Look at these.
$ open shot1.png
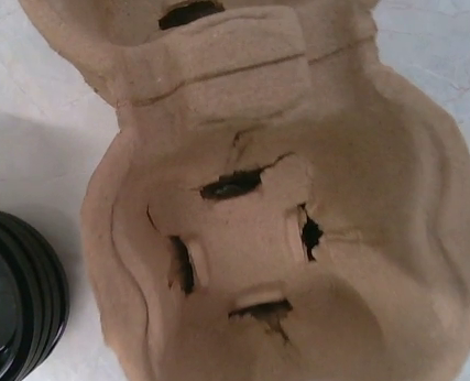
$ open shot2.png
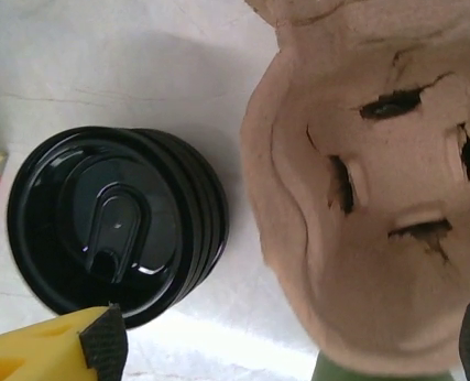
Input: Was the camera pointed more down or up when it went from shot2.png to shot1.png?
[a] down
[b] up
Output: [b] up
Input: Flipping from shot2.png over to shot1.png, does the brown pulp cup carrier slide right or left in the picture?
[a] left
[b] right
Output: [a] left
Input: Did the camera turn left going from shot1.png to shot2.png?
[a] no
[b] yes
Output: [b] yes
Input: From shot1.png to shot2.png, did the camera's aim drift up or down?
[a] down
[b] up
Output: [a] down
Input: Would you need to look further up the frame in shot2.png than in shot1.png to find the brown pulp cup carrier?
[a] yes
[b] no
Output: [a] yes
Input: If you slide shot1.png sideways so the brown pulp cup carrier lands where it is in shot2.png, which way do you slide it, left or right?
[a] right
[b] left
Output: [a] right
